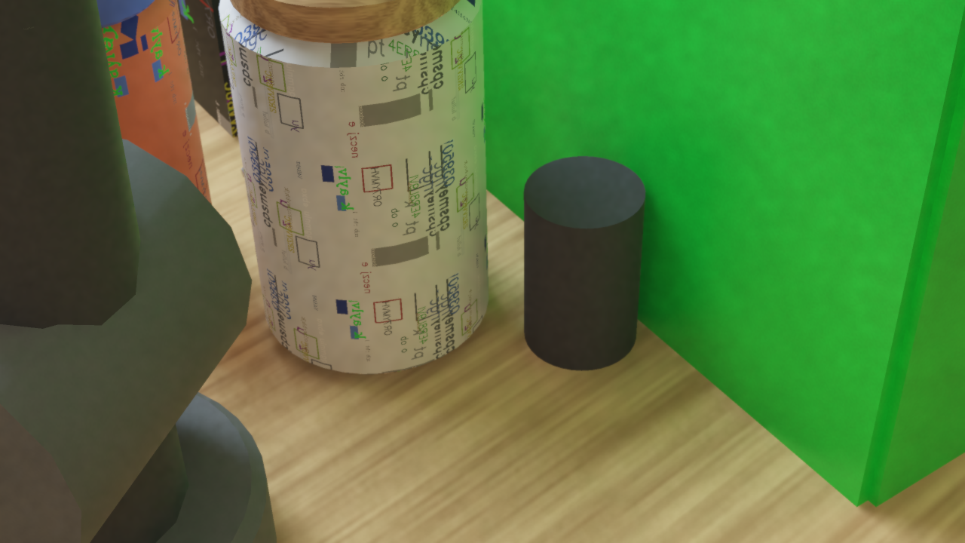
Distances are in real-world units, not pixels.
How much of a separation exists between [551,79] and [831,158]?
0.454ft

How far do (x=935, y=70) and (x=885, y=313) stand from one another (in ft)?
0.265

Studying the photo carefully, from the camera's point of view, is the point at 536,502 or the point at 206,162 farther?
the point at 206,162

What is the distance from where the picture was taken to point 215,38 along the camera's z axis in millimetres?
601

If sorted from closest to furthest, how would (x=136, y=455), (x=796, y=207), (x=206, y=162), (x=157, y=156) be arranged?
1. (x=136, y=455)
2. (x=796, y=207)
3. (x=157, y=156)
4. (x=206, y=162)

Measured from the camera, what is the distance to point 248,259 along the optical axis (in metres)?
0.567

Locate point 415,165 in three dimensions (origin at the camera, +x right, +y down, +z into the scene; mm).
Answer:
(-21, -33, 457)

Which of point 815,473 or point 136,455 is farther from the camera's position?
point 815,473

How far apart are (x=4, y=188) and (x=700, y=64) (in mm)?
217

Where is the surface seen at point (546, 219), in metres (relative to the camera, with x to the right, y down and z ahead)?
(0.021, -0.017, 0.479)

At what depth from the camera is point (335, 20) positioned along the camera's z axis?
1.386 feet

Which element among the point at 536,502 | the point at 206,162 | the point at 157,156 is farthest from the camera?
the point at 206,162

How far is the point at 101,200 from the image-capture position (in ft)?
1.130

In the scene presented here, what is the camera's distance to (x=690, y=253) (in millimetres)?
490

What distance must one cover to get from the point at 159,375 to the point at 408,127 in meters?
0.118

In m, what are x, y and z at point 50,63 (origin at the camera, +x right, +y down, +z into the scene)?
(-0.092, -0.044, 0.313)

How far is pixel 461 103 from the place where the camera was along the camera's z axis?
1.503 feet

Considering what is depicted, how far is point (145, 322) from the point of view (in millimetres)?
370

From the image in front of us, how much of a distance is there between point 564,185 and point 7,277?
21.0cm

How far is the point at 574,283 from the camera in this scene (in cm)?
49.0

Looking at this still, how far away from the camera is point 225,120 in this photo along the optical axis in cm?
62.8

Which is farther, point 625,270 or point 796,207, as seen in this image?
point 625,270

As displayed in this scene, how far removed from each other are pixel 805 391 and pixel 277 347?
18.7 centimetres
